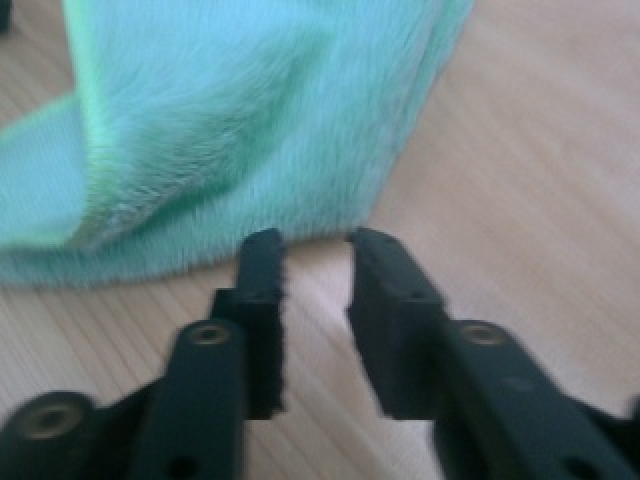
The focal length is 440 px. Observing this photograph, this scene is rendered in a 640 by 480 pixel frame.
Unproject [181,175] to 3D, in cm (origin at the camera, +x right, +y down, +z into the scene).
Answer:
(-4.3, -2.0, 13.0)

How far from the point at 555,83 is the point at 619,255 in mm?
75

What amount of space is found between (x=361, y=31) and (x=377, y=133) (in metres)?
0.05

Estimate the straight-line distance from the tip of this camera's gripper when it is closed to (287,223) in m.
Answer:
0.03

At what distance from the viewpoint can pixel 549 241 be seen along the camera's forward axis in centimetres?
15.2

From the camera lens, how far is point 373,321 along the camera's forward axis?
8.5 centimetres

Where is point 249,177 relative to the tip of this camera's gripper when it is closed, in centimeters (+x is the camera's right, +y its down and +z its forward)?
(-2.1, -2.7, 2.8)

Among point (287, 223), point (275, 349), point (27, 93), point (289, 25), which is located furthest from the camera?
point (27, 93)

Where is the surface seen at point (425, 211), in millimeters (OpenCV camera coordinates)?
(37, -10, 158)

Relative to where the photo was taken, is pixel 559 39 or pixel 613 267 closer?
pixel 613 267

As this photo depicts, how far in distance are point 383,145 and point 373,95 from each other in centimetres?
1.7

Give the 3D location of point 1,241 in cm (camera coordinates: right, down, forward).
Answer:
(-11.9, 0.0, 15.0)

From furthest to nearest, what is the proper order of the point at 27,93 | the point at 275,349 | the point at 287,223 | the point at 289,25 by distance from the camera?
the point at 27,93 → the point at 289,25 → the point at 287,223 → the point at 275,349

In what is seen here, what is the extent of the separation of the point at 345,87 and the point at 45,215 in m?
0.12

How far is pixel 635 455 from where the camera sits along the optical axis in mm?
59

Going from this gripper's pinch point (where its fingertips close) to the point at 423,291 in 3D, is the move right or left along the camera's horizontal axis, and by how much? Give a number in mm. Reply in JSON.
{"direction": "right", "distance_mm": 20}

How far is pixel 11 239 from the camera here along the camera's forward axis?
15.0cm

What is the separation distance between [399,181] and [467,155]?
0.03 metres

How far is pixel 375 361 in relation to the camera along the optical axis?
8.5 centimetres

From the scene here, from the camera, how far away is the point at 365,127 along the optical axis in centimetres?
13.1

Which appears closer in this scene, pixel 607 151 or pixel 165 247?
pixel 165 247

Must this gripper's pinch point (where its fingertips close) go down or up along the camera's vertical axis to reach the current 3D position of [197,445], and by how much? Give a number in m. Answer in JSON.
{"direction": "down", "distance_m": 0.017}

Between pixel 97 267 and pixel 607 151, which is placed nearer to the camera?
pixel 97 267

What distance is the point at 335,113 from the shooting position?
134mm

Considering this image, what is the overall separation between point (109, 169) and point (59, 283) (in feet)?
0.19

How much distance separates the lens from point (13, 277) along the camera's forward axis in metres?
0.15

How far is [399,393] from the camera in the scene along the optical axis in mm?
78
